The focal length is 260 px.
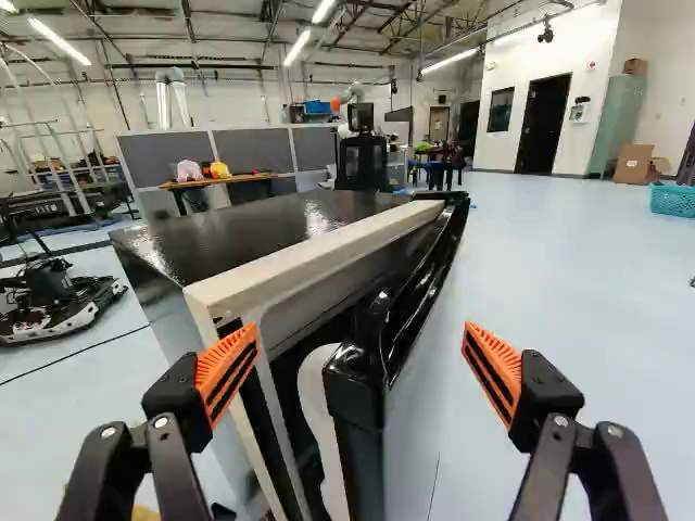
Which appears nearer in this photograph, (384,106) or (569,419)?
(569,419)

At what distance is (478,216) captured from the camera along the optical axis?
126.30 inches

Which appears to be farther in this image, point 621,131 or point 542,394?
point 621,131

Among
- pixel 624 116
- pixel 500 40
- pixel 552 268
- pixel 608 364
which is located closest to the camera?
pixel 608 364

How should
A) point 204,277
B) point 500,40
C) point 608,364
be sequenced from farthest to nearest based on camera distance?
point 500,40 > point 608,364 > point 204,277

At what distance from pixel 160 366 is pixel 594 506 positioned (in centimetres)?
156.8

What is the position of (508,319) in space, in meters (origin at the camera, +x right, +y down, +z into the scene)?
(0.804, 0.263, 1.382)

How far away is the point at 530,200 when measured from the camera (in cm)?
384.4

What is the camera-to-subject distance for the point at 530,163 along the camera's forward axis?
6.085 metres

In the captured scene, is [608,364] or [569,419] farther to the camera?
[608,364]

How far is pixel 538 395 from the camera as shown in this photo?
108 millimetres

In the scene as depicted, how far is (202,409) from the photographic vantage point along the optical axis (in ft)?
0.387

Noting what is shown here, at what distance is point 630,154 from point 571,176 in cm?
101.5

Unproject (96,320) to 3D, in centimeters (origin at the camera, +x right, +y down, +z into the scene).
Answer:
(-164.2, 31.6, 159.2)

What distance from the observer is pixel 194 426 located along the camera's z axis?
115 millimetres

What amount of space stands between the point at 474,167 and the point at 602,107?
3.032 meters

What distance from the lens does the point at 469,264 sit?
6.628 feet

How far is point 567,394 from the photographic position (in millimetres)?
108

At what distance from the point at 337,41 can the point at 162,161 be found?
19.637 ft

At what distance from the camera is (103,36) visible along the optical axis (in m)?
4.228

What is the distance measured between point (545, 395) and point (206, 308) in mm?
201

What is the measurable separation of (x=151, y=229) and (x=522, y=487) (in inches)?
18.73

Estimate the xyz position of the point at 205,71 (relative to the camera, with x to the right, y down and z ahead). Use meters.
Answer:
(-2.970, -3.887, 4.981)
